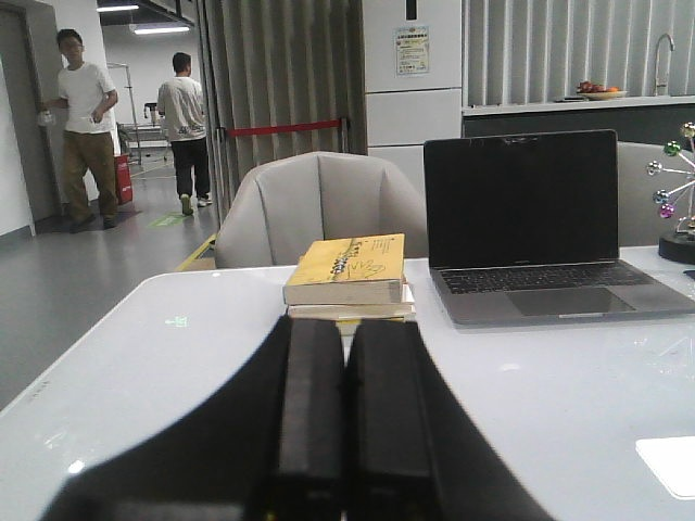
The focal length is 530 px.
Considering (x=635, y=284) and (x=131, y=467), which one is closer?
(x=131, y=467)

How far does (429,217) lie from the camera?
2.755 ft

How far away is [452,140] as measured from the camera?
2.710ft

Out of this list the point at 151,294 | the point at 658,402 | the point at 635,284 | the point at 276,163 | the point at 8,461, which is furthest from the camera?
the point at 276,163

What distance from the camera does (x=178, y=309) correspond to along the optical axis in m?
0.764

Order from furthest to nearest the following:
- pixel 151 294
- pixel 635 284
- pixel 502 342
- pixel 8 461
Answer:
pixel 151 294 → pixel 635 284 → pixel 502 342 → pixel 8 461

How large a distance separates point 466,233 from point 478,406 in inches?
15.50

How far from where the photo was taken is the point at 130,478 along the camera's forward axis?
62 mm

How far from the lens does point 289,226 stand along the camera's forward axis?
3.915 feet

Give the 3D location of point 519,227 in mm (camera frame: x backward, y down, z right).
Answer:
(-842, -14, 270)

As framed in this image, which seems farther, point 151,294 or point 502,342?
point 151,294

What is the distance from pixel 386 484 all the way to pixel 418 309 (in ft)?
2.151

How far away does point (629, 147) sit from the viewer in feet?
3.731

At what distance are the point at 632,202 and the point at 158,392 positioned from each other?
0.981 metres

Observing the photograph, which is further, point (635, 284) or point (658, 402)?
point (635, 284)

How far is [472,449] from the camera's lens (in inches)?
2.97

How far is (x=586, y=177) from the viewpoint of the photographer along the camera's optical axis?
2.742 ft

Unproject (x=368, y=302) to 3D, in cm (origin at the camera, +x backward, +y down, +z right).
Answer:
(-64.2, 8.0, 2.4)

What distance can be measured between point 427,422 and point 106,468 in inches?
1.73

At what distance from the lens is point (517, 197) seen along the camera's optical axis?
0.837 m

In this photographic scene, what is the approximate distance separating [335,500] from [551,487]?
376 millimetres

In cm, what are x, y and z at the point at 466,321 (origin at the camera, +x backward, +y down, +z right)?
(-64.9, 10.4, 14.4)

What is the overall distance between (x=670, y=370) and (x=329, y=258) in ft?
1.368
